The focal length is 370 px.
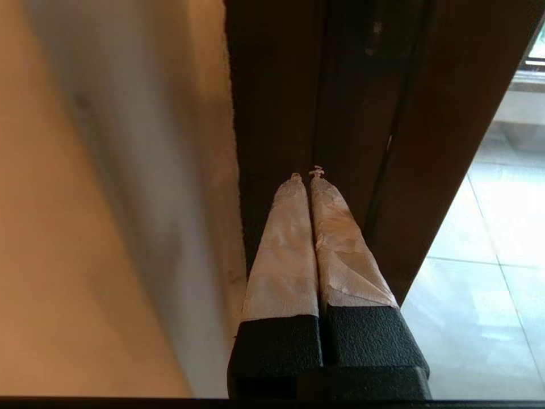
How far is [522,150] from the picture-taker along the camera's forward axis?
187.1cm

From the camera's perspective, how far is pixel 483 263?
55.84 inches

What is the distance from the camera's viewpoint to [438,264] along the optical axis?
1419 mm

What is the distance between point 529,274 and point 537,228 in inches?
10.63

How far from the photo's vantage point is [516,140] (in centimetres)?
192.3

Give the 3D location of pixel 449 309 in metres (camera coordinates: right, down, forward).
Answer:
(0.615, 0.364, 1.283)

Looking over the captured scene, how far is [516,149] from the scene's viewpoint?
1.879m

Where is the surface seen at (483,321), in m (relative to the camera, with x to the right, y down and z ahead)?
(0.714, 0.395, 1.246)

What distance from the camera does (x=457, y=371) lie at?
3.693 ft

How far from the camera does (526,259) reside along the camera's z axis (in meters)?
1.427

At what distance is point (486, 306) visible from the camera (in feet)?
4.229

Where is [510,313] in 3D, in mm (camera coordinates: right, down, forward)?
(818, 374, 1266)

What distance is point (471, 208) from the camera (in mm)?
1632

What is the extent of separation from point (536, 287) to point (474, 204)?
43.4 centimetres
